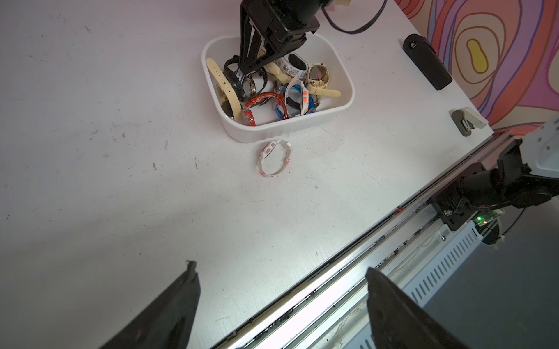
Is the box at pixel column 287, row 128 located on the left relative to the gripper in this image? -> Nope
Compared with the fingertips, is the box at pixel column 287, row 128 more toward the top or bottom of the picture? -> Top
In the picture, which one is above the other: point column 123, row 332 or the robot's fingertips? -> The robot's fingertips
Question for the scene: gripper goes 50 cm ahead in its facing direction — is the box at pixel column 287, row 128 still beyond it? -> Nope
